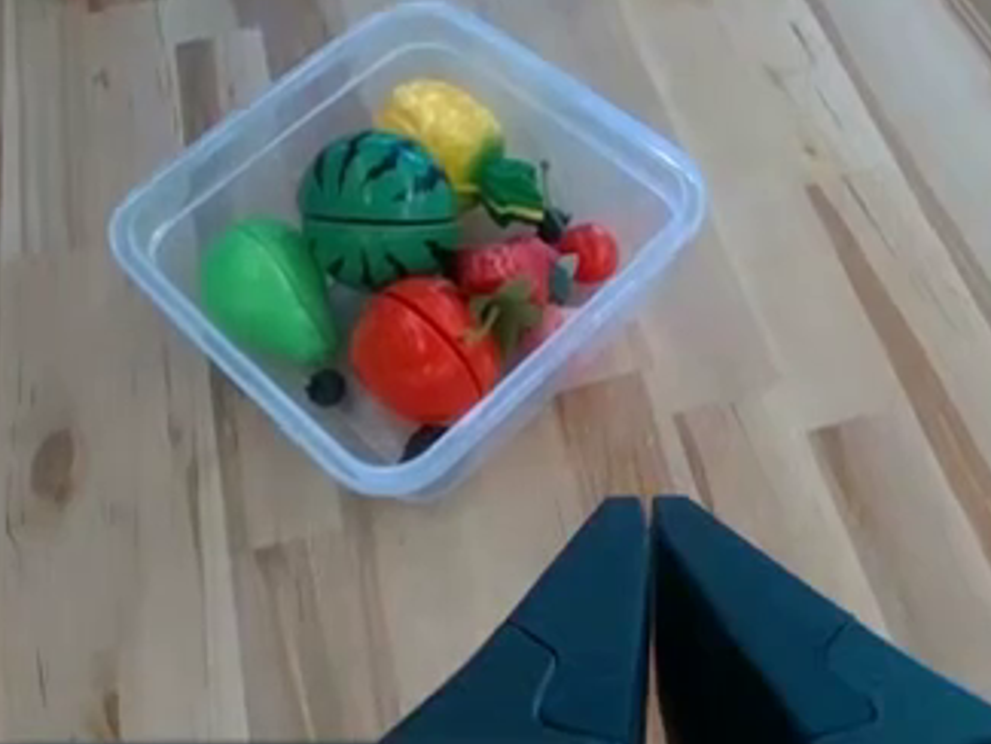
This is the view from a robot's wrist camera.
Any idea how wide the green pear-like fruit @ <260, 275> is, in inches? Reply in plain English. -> Roughly 1.8 in.
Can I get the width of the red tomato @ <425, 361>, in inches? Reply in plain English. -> Approximately 1.7 in.
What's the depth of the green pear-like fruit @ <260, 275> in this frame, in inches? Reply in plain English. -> It's about 14.8 in away.
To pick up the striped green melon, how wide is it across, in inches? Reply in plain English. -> Just about 2.3 in.
